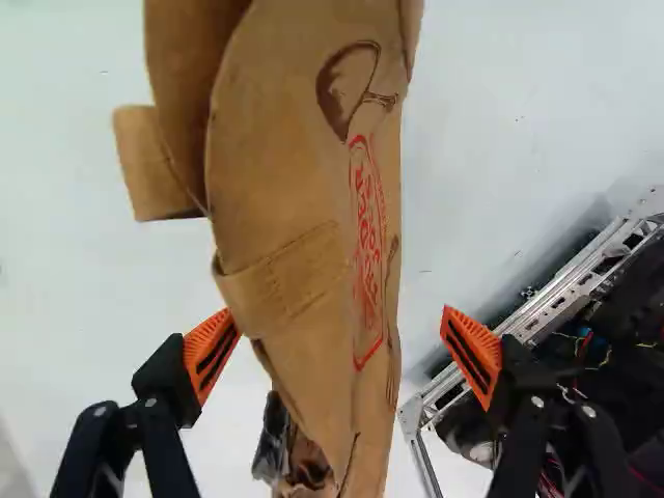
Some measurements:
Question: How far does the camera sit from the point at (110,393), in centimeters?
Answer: I'd estimate 48.2cm.

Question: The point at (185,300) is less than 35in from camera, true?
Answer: yes

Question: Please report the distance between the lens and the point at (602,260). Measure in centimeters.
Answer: I'd estimate 35.9cm.

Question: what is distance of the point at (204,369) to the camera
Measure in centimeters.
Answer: 12.9cm from the camera.

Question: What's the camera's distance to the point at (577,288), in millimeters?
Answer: Estimated at 369mm.

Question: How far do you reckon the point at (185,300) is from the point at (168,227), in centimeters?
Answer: Best guess: 12.6cm.

